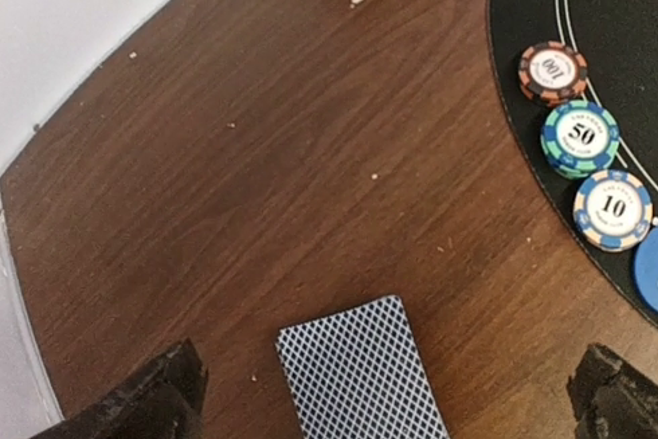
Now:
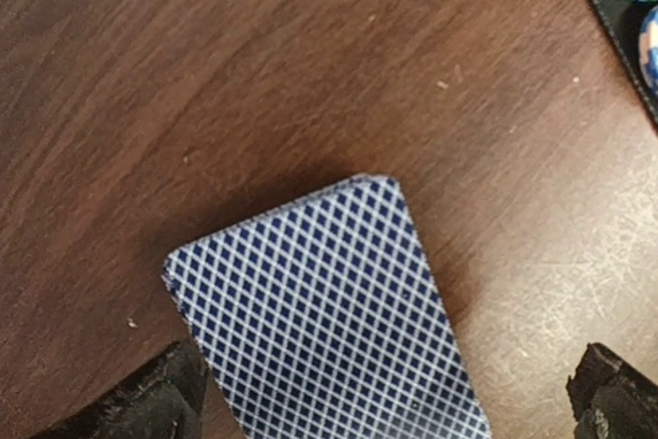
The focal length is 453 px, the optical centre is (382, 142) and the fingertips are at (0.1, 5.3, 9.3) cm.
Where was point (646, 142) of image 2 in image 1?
[586, 275]
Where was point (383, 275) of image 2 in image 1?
[390, 348]
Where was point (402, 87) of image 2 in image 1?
[417, 251]
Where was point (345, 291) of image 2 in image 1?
[370, 356]
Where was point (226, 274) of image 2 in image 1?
[309, 343]
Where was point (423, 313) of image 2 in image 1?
[411, 371]
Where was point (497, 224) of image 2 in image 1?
[473, 330]
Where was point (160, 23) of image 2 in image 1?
[288, 215]
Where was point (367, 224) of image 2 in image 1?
[383, 320]
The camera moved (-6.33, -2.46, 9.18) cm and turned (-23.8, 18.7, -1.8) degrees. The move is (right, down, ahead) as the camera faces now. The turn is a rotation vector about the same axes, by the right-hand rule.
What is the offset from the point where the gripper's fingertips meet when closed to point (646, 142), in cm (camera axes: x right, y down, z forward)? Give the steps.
In image 1: (586, 275)
Lens distortion: significant, but it mostly cancels in the depth
Without the rotation = (586, 275) rotated by (23.8, -18.7, 1.8) degrees = (420, 82)
Parallax in x = 420 - 646 = -226 px
Pixels from centre = 420 - 382 = 38 px
Depth = (focal length × move right - pixels from centre × move ahead) / parallax = (453 × (-6.33) - 38 × 9.18) / (-226) = (-2867.49 - 348.84) / (-226) = -3216.33 / (-226) = 14.2 cm
Right of the camera ≈ 9.4 cm
Down from the camera ≈ 0.0 cm
From the fingertips = (right, down, depth) - fingertips = (9.4, 0.0, 14.2) - (0.1, 5.3, 9.3) = (9.3, -5.3, 4.9) cm
Between the fingers? no
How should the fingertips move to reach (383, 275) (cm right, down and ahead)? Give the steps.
In image 1: (390, 348)
Lens distortion: significant, but it mostly cancels in the depth
Without the rotation = (390, 348) rotated by (23.8, -18.7, 1.8) degrees = (238, 148)
Parallax in x = 238 - 383 = -145 px
Pixels from centre = 238 - 382 = -144 px
Depth = (focal length × move right - pixels from centre × move ahead) / parallax = (453 × (-6.33) - (-144) × 9.18) / (-145) = (-2867.49 - (-1321.92)) / (-145) = -1545.57 / (-145) = 10.7 cm
Right of the camera = (x - centre x) × depth / focal length = (383 - 382) × 10.7 / 453 = 0.0 cm
Down from the camera = (y - centre y) × depth / focal length = (275 - 142) × 10.7 / 453 = 3.1 cm
From the fingertips = (right, down, depth) - fingertips = (0.0, 3.1, 10.7) - (0.1, 5.3, 9.3) = (-0.1, -2.2, 1.4) cm
Between the fingers? no
